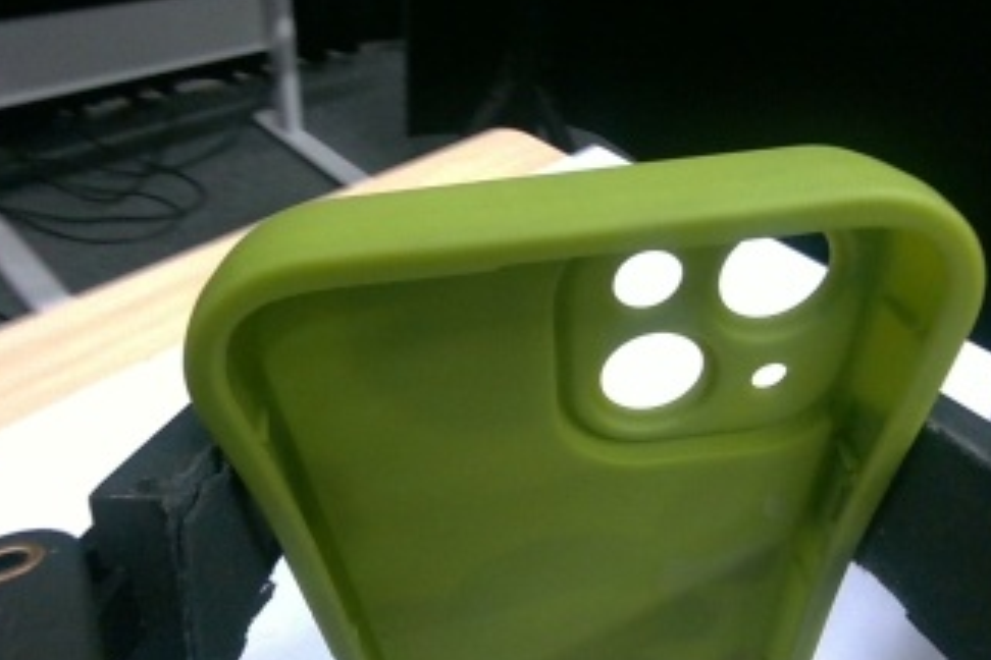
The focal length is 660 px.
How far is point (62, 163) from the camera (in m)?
1.583
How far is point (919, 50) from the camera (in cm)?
84.7
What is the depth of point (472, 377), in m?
0.074
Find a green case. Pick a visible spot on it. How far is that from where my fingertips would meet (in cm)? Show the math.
Where the fingertips would meet: at (565, 392), depth ≈ 11.2 cm
Green case: at (530, 493), depth ≈ 8.4 cm
Ahead = object depth - fingertip depth = 8.4 - 11.2 = -2.8 cm
Right of the fingertips ≈ -0.7 cm
Down from the fingertips ≈ 1.1 cm
Distance = √(ahead² + right² + down²) = √((-2.8)² + (-0.7)² + 1.1²) = 3.1 cm
